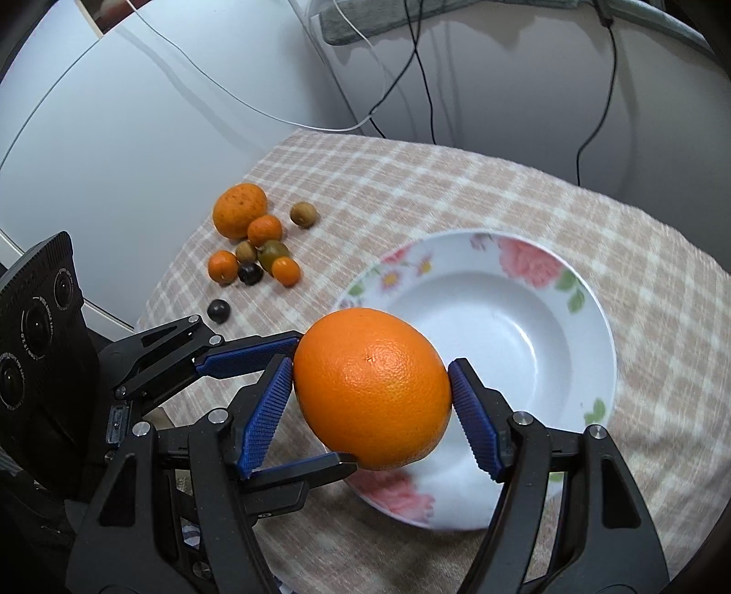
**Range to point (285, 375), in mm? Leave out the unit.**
107

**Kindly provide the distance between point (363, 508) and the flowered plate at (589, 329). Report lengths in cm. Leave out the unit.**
17.4

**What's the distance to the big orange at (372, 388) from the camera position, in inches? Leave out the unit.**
3.5

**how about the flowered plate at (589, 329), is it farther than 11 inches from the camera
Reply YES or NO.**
NO.

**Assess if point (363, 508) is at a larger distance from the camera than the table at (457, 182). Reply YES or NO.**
NO.

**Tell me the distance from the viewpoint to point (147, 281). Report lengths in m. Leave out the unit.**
0.375

